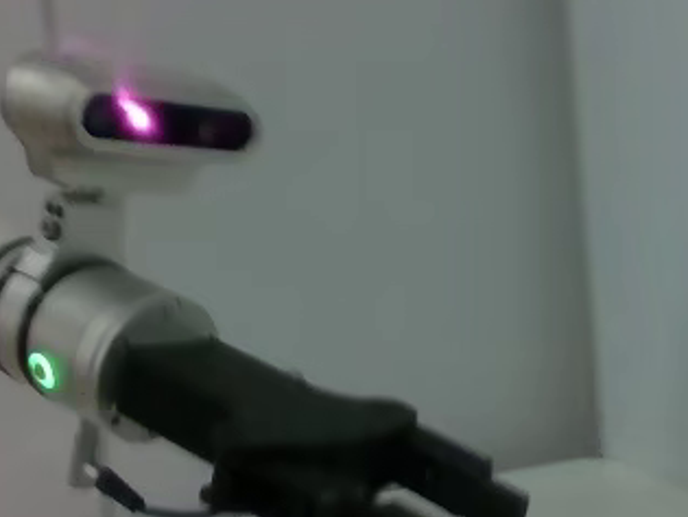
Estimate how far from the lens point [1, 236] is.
About 50.8 cm

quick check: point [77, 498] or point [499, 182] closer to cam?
Point [77, 498]

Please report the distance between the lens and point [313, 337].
About 91.4 cm

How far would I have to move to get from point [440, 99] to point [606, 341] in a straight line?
About 22.4 cm

